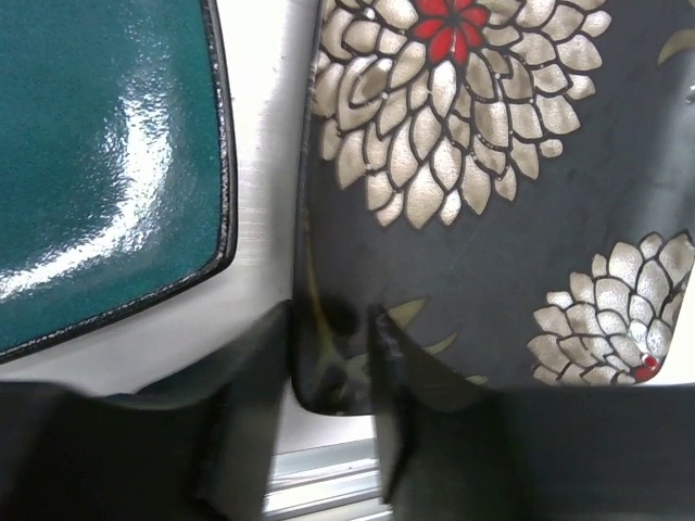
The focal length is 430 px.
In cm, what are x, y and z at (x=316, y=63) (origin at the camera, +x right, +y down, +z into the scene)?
(-0.9, -6.1, 12.8)

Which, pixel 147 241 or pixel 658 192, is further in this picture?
pixel 658 192

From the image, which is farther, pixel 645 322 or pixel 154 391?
pixel 645 322

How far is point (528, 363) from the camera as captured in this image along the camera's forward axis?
0.182 metres

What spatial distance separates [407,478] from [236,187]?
8.6 centimetres

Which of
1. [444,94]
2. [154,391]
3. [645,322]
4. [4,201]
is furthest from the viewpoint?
[645,322]

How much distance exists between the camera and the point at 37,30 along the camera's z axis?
0.316 ft

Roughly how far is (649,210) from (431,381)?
16.4 centimetres

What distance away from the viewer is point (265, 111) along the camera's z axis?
0.131 m

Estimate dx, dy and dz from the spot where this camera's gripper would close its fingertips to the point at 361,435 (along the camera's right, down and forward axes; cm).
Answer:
(1.2, 5.6, 3.2)

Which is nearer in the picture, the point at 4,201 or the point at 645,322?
the point at 4,201

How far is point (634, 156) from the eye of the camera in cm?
17.8

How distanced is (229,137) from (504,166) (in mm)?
102

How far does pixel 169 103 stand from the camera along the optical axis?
107mm

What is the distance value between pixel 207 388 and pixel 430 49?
0.124 m

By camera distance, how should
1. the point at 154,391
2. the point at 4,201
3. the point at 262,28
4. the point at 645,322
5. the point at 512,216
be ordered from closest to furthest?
1. the point at 154,391
2. the point at 4,201
3. the point at 262,28
4. the point at 512,216
5. the point at 645,322

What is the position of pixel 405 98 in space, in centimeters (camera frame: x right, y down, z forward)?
(1.9, -5.6, 14.1)

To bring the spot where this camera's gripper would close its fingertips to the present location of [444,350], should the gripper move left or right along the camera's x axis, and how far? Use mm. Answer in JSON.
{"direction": "right", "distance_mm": 44}

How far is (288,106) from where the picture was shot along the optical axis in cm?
13.3

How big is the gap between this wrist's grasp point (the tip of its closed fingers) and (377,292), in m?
0.019

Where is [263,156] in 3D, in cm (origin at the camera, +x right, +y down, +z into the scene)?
(-2.7, -3.5, 13.4)

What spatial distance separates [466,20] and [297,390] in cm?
13.8

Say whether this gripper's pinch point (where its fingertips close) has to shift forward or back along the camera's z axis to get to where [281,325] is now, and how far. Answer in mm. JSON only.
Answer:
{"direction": "back", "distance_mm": 26}

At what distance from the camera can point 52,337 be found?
0.362 ft

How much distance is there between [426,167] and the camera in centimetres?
15.0

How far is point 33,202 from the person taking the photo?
103 mm

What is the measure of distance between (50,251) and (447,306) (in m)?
0.129
